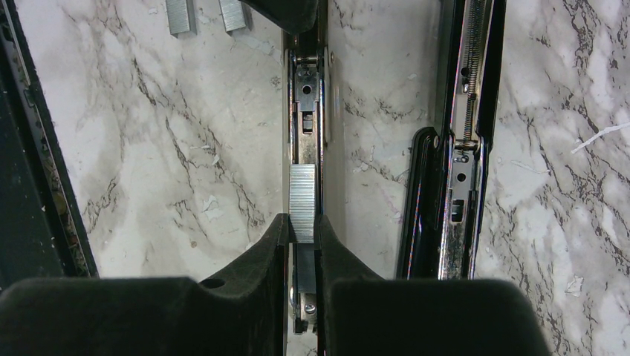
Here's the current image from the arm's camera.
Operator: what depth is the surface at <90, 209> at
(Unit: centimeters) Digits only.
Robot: 20.4
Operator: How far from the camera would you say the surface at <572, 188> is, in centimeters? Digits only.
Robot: 16.8
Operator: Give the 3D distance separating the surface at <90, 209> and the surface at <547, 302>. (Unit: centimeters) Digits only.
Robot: 27.7
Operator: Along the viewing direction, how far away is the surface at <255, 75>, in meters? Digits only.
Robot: 0.184
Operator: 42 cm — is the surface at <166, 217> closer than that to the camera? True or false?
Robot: true
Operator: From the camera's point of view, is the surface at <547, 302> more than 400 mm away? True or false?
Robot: false
